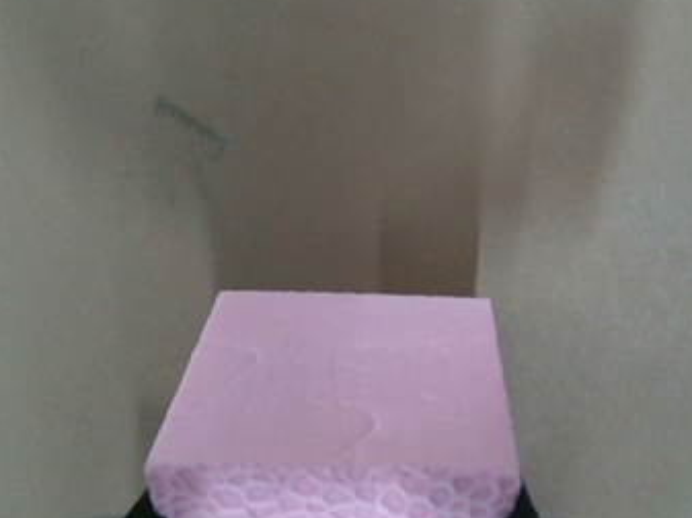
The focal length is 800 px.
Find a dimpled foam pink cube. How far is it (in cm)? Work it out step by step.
Position in the image: (335, 475)
Opposite edges: (151, 490), (514, 500)
Size in the image = sqrt((514 - 151)^2 + (500 - 490)^2) = 363 px
Actual size: about 5.7 cm
Distance from the camera = focal length * actual size / size in the image = 800 * 5.7 / 363 = 12.6 cm
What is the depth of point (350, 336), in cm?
15.6
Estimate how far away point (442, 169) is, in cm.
18.7
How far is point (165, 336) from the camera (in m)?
0.21
